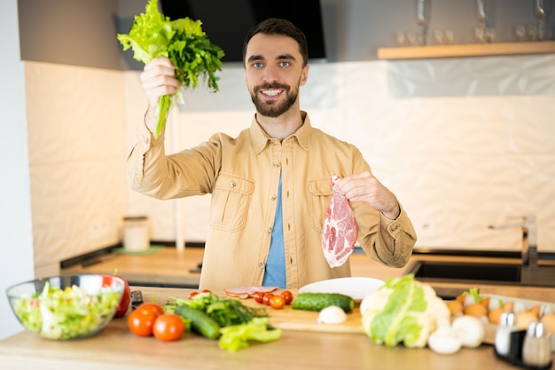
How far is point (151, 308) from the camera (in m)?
1.88
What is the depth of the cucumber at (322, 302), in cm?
200.0
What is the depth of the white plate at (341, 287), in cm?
221.3
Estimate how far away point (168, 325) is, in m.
1.78
